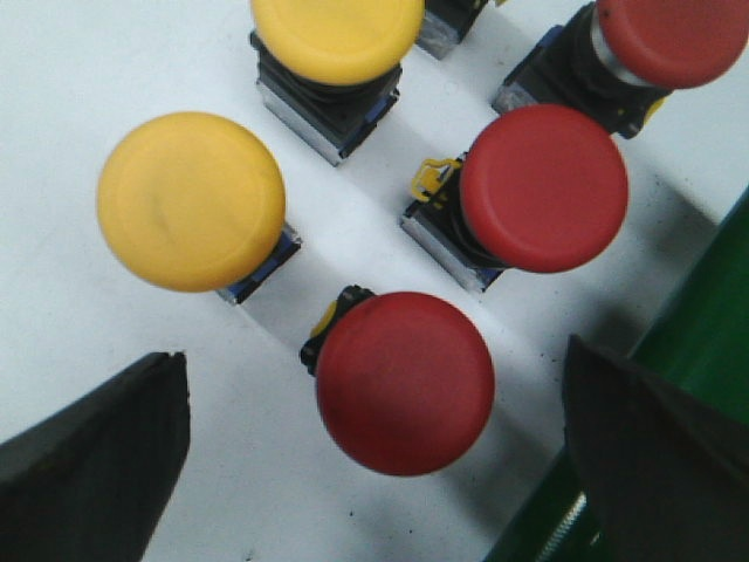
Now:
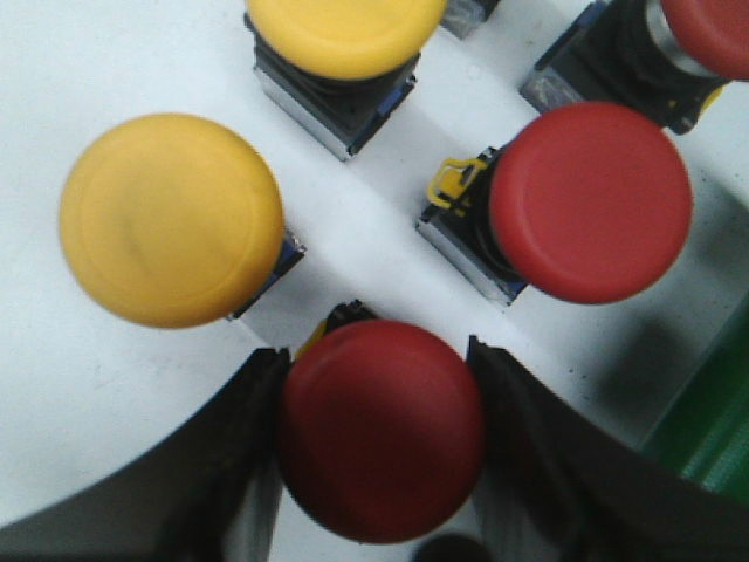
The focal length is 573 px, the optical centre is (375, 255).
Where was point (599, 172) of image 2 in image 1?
[550, 161]
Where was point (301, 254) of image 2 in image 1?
[298, 246]
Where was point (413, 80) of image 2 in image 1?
[397, 93]
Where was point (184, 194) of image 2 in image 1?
[203, 177]
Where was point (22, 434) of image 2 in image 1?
[41, 412]
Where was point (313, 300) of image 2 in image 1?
[308, 290]
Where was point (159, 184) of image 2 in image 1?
[182, 169]
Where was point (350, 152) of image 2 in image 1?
[341, 156]
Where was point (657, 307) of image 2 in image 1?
[618, 297]
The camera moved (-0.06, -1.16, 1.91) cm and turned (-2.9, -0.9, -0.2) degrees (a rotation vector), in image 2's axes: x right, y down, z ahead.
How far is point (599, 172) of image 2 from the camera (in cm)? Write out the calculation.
In image 1: (550, 161)
Lens distortion: small
Corrected for the turn = (550, 161) rotated by (2.9, 0.9, 0.2) degrees = (562, 131)
Shift in y = 131 − 172 = -41 px
Pixels from centre = 131 − 255 = -124 px
Depth = (focal length × move down − pixels from centre × move ahead) / shift = (573 × (-1.16) − (-124) × 1.91) / (-41) = (-664.68 − (-236.84)) / (-41) = -427.84 / (-41) = 10.4 cm
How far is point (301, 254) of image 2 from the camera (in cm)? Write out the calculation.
In image 1: (298, 246)
Lens distortion: small
Corrected for the turn = (298, 246) rotated by (2.9, 0.9, 0.2) degrees = (307, 217)
Shift in y = 217 − 254 = -37 px
Pixels from centre = 217 − 255 = -38 px
Depth = (focal length × move down − pixels from centre × move ahead) / shift = (573 × (-1.16) − (-38) × 1.91) / (-37) = (-664.68 − (-72.58)) / (-37) = -592.1 / (-37) = 16.0 cm
